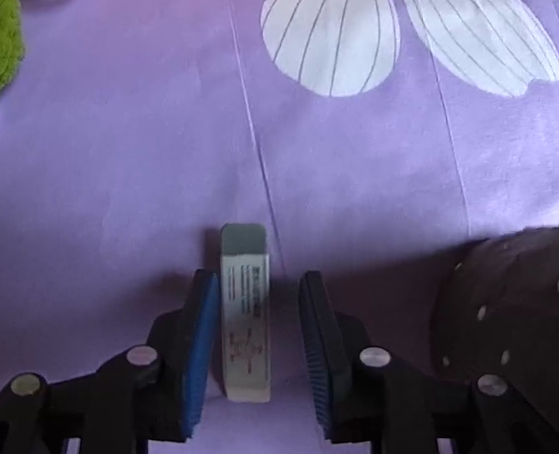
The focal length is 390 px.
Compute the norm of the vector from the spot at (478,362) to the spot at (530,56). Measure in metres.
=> 0.148 metres.
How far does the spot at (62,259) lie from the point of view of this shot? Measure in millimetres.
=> 138 millimetres.
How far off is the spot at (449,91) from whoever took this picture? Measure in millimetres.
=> 148 millimetres.
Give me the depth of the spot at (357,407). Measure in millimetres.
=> 74 millimetres.
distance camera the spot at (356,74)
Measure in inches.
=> 5.8 inches.
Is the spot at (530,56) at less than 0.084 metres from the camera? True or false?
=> False.
